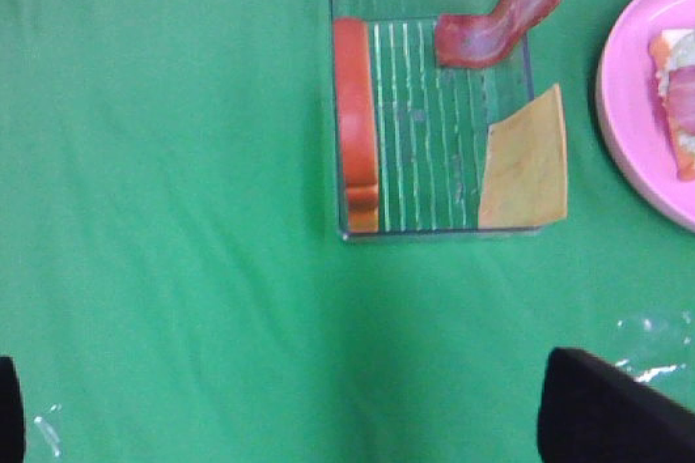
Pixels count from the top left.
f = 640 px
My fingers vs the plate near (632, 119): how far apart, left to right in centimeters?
right 26.0 cm
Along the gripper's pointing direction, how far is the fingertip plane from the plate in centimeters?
about 36.2 cm
